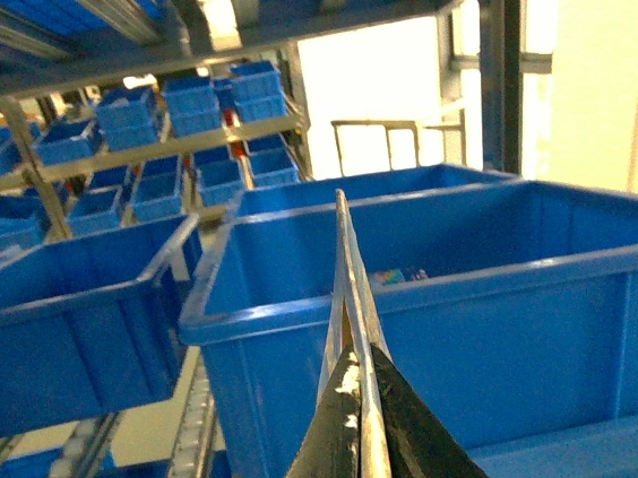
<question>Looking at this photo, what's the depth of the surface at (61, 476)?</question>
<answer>0.493 m.</answer>
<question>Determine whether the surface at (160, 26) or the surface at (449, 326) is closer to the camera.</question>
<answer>The surface at (449, 326).</answer>
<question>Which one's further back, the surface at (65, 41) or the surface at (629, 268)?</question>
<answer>The surface at (65, 41).</answer>
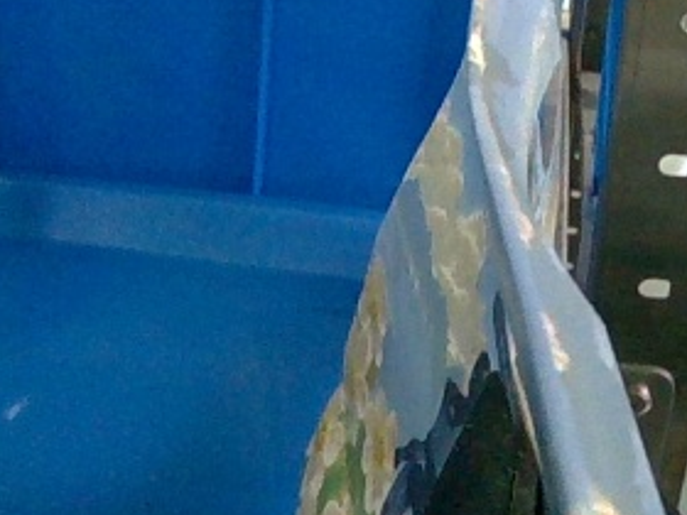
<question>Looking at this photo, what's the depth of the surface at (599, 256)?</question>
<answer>0.335 m.</answer>
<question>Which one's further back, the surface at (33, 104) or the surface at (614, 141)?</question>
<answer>The surface at (33, 104).</answer>
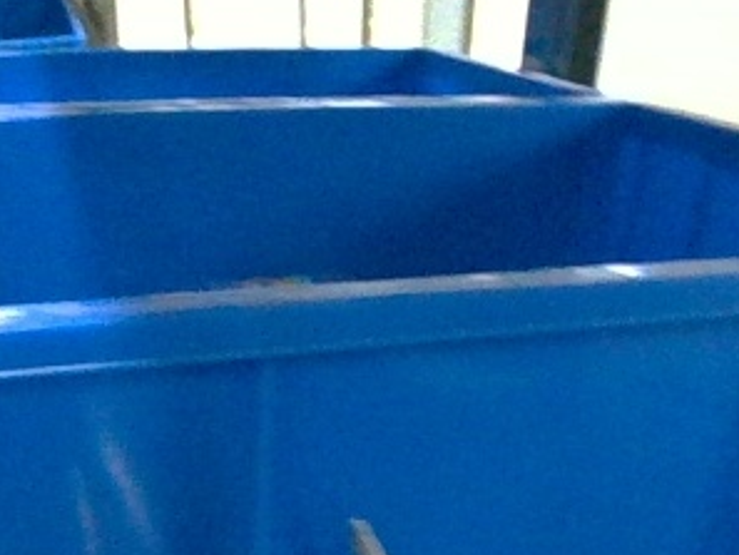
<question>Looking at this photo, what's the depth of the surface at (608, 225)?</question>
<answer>0.694 m.</answer>
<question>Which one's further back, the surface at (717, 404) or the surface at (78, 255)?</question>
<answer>The surface at (78, 255).</answer>
